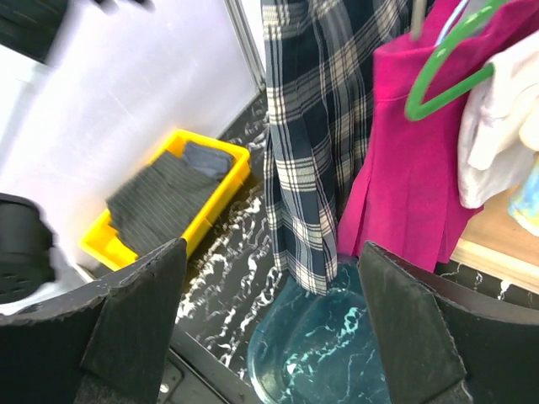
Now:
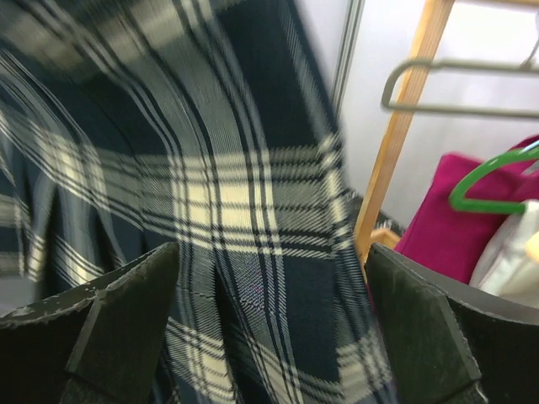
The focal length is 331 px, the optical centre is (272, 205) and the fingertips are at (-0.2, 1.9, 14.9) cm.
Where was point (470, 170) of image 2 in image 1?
[418, 70]
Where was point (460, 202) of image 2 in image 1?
[418, 110]
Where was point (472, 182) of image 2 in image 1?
[425, 85]
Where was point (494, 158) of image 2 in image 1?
[441, 46]
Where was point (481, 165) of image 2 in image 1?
[429, 59]
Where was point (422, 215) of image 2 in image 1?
[380, 136]
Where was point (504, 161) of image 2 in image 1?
[453, 43]
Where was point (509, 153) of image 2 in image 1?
[453, 31]
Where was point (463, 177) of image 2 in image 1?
[413, 83]
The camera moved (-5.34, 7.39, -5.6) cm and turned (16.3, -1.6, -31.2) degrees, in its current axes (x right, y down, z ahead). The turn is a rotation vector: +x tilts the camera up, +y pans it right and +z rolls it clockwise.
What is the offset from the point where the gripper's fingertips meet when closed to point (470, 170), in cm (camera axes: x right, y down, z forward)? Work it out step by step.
Match in image 1: (418, 70)
Lens distortion: small
With the camera's turn undone = (418, 70) rotated by (-16.3, 1.6, 31.2) degrees = (447, 258)
Disparity in y = 258 − 170 = 88 px
Pixels from centre = 258 − 205 = 53 px
Depth = (focal length × move down − pixels from centre × move ahead) / disparity = (331 × 7.39 − 53 × (-5.6)) / 88 = (2446.09 − (-296.8)) / 88 = 2742.89 / 88 = 31.2 cm
Right of the camera ≈ 18.8 cm
Down from the camera ≈ -3.4 cm
From the fingertips = (right, down, depth) − fingertips = (18.8, -3.4, 31.2) − (-0.2, 1.9, 14.9) = (19.0, -5.3, 16.3) cm
Between the fingers? no
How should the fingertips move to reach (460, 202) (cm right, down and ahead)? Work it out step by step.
Match in image 1: (418, 110)
Lens distortion: small
With the camera's turn undone = (418, 110) rotated by (-16.3, 1.6, 31.2) degrees = (431, 293)
Disparity in y = 293 − 202 = 91 px
Pixels from centre = 293 − 205 = 88 px
Depth = (focal length × move down − pixels from centre × move ahead) / disparity = (331 × 7.39 − 88 × (-5.6)) / 91 = (2446.09 − (-492.8)) / 91 = 2938.89 / 91 = 32.3 cm
Right of the camera ≈ 18.5 cm
Down from the camera ≈ -0.3 cm
From the fingertips = (right, down, depth) − fingertips = (18.5, -0.3, 32.3) − (-0.2, 1.9, 14.9) = (18.7, -2.2, 17.4) cm
Between the fingers? no
